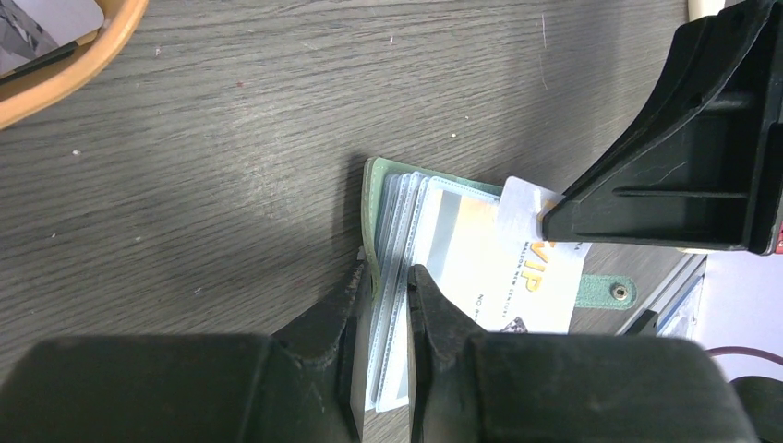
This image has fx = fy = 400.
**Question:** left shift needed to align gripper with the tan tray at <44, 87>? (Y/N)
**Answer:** Y.

